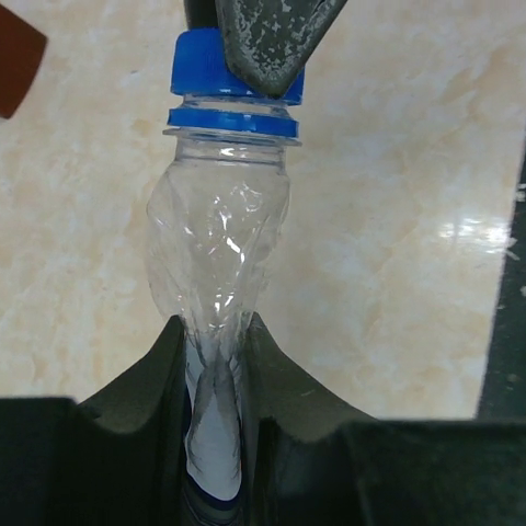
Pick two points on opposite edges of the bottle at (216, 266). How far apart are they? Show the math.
True span ≈ 3.2 cm
Opposite edges: (146, 255), (264, 275)
Span in pixels = √((264 - 146)² + (275 - 255)²) = 120 px
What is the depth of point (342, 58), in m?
0.34
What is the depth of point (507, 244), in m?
0.28
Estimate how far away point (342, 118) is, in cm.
33.2
